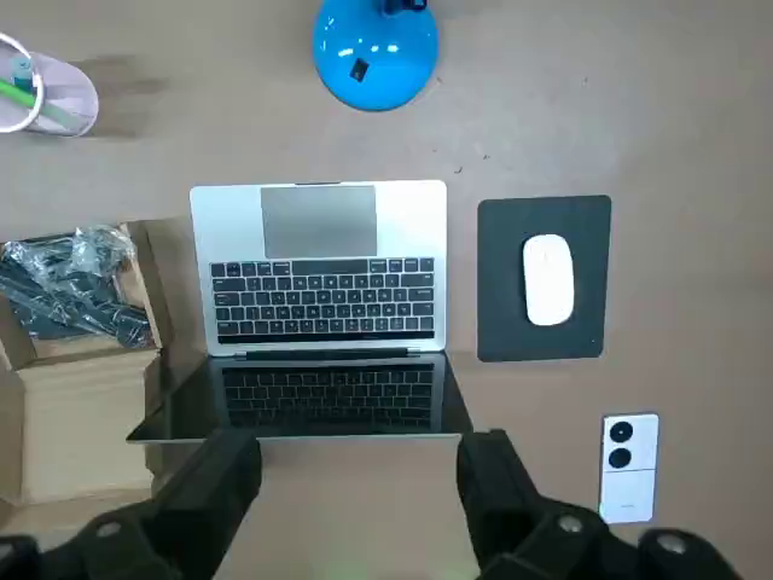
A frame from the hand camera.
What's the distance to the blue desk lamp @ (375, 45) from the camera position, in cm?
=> Looks like 51.3 cm.
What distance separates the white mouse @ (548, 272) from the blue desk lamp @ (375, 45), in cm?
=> About 32.6 cm, straight-line.
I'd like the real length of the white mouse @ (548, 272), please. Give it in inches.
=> It measures roughly 4.4 in.
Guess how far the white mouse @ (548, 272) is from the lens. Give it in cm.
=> About 55.8 cm from the camera.
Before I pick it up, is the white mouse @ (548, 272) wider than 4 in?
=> nope
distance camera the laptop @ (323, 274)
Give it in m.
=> It's 0.579 m away.
